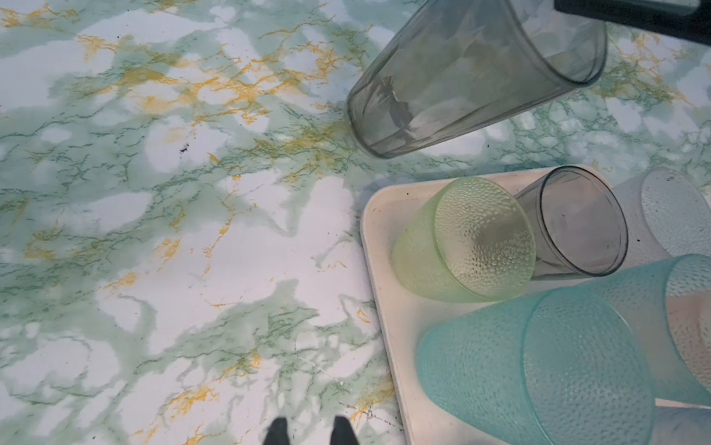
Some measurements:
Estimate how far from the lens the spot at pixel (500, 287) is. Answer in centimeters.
Roughly 24.0 cm.
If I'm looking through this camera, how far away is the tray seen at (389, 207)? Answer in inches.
The camera is 12.5 in from the tray seen at (389, 207).
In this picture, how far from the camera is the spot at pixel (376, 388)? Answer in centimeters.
28.0 cm, roughly.
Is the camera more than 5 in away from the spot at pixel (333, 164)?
yes
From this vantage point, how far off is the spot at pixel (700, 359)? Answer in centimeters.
Roughly 23.3 cm from the viewpoint.
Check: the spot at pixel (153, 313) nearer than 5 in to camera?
no
